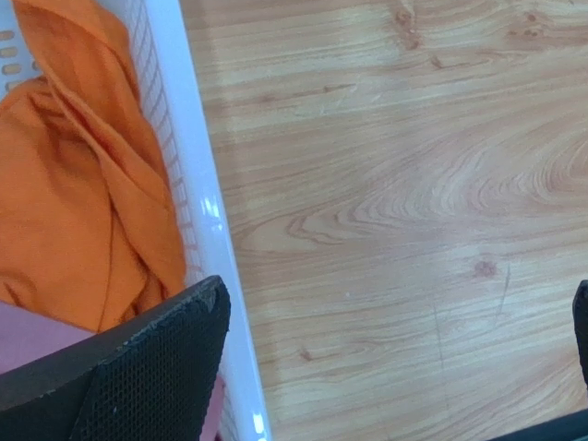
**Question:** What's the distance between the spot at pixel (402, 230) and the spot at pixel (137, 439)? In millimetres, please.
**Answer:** Looks like 299mm.

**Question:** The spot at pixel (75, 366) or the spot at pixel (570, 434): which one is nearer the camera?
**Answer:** It looks like the spot at pixel (75, 366) is nearer.

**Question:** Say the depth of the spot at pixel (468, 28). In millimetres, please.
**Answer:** Somewhere near 389mm.

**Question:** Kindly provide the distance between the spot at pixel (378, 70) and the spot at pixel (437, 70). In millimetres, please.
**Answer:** Somewhere around 40mm.

